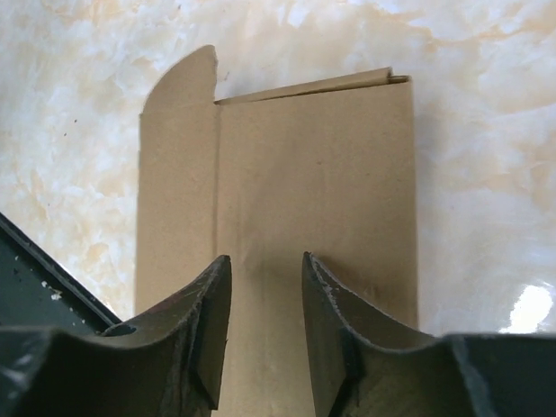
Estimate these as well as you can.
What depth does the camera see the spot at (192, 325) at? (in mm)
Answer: 80 millimeters
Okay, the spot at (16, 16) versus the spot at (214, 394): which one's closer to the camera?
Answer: The spot at (214, 394)
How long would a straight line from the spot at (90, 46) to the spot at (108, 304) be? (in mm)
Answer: 219 millimeters
